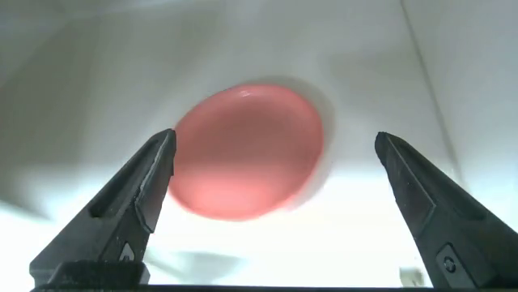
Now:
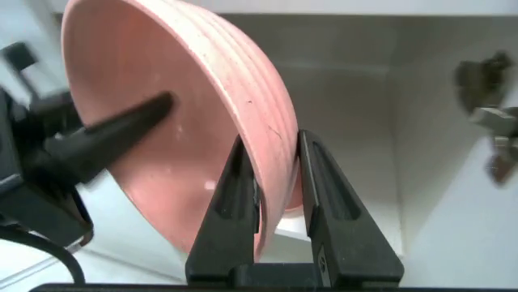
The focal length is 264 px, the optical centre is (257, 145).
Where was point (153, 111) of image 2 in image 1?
out of view
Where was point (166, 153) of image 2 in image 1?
out of view
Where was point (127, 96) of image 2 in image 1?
out of view
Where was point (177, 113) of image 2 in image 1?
out of view
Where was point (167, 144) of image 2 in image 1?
out of view
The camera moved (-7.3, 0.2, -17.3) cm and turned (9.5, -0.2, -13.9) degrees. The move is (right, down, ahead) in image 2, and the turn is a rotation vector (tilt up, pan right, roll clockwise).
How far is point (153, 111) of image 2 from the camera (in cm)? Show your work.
In image 1: out of view, so can't triangulate
Depth ≈ 16.9 cm
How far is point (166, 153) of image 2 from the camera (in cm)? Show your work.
In image 1: out of view, so can't triangulate
Depth ≈ 18.9 cm
